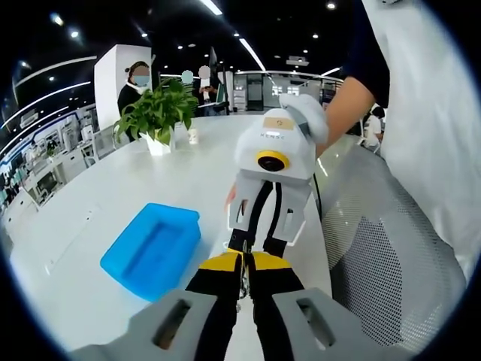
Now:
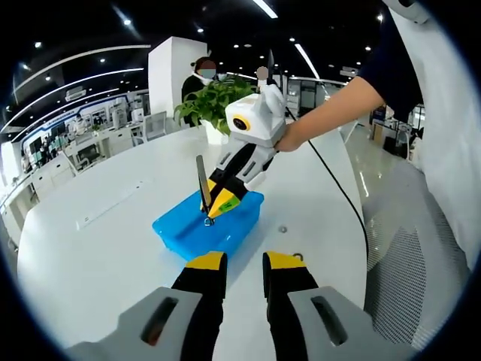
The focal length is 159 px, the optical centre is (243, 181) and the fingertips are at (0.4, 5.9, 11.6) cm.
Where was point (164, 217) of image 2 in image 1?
[111, 251]
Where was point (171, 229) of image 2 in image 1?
[119, 264]
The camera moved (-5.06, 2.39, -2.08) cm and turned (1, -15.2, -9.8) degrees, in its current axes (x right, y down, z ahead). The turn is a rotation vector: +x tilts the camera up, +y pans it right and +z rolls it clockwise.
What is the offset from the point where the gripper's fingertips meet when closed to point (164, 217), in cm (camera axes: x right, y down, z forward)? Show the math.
In image 1: (111, 251)
Lens distortion: too large to triangulate
Depth by eye: about 23.4 cm
Right of the camera: about -13.0 cm
Down from the camera: about 6.0 cm
Offset = (right, down, depth) - fingertips = (-13.0, 6.0, 23.4) - (0.4, 5.9, 11.6) = (-13.4, 0.1, 11.8) cm
Between the fingers? no
